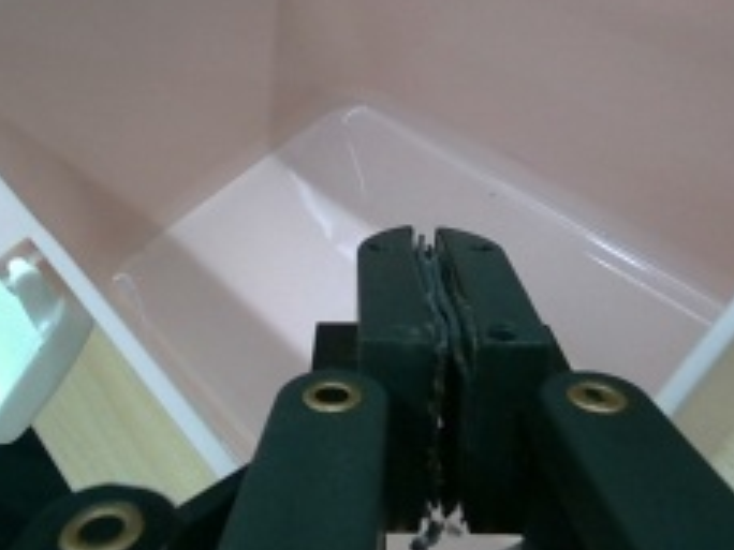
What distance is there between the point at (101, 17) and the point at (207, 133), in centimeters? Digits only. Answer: 6.5
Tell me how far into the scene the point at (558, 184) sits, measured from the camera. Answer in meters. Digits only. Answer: 0.259
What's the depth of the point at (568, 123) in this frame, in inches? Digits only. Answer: 9.2
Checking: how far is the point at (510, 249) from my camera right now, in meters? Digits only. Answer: 0.257
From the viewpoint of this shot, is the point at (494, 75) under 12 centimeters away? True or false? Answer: false
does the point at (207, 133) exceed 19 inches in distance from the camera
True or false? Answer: false
